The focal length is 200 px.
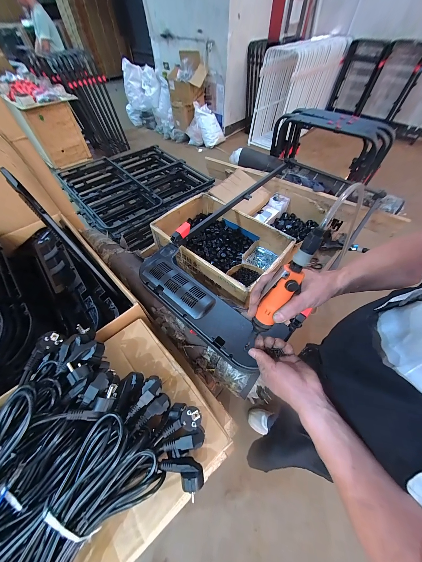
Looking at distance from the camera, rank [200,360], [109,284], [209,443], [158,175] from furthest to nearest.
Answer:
[158,175], [109,284], [200,360], [209,443]

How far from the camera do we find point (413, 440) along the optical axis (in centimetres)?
21.1

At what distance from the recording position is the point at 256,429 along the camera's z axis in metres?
1.08

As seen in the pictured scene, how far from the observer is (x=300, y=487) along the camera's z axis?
0.98 metres

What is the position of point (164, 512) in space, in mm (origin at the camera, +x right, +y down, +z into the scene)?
(-77, 379, 327)

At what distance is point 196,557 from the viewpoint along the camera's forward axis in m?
0.86

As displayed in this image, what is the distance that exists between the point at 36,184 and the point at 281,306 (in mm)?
840

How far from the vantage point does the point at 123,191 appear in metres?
1.94

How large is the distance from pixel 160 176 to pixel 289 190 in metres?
1.64

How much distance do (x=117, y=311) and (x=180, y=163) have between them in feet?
6.55

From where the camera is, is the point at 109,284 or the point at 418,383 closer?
the point at 418,383

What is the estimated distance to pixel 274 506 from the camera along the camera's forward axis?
0.95 meters

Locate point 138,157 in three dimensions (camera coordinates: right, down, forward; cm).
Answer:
(-83.9, -143.3, 231.5)

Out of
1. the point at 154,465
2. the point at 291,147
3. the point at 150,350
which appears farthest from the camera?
the point at 291,147

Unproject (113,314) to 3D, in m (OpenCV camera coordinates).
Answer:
(-0.291, 0.099, 0.593)

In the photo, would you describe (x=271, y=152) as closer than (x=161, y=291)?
No

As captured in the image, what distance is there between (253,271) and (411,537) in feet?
2.29

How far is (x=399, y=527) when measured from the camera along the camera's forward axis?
23.2cm

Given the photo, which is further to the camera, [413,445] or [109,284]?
[109,284]

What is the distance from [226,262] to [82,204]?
1421 mm

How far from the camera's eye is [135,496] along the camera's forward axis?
30.4 cm

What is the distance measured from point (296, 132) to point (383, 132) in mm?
379

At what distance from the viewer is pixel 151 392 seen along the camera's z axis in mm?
366
